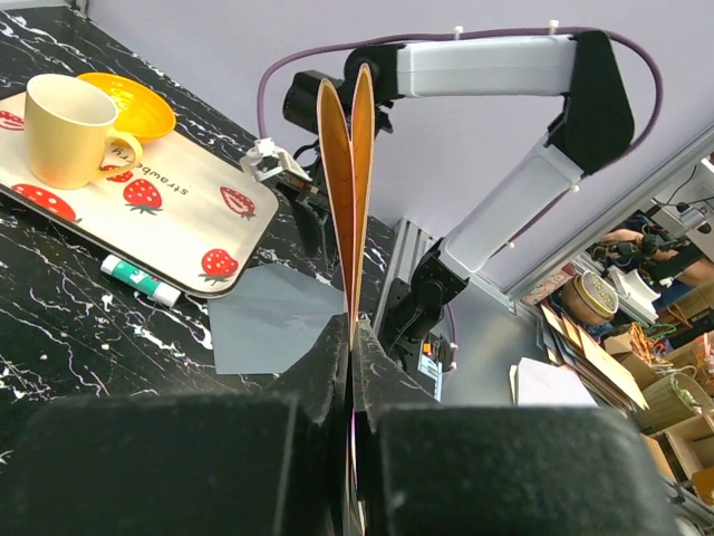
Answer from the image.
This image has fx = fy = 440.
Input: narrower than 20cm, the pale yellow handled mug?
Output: yes
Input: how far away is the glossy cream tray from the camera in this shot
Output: 57.3cm
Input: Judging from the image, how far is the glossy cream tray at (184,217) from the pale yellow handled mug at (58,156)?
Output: 15.5cm
